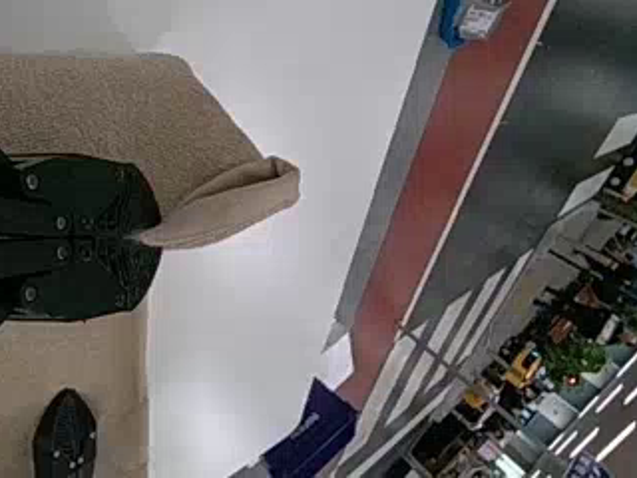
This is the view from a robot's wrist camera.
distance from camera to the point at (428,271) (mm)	3561
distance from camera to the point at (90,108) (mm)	215
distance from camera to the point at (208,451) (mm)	724
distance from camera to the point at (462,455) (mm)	8071
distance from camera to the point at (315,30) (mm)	405
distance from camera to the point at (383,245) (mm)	2839
